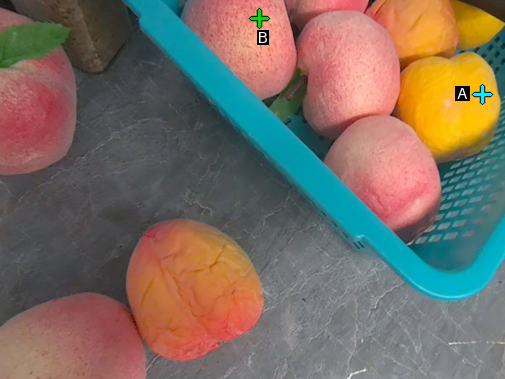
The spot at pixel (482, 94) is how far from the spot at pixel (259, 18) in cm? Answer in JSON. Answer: {"answer_cm": 15.3}
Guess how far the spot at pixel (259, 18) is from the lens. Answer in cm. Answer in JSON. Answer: {"answer_cm": 24.6}
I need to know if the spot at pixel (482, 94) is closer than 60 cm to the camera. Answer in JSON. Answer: {"answer": true}
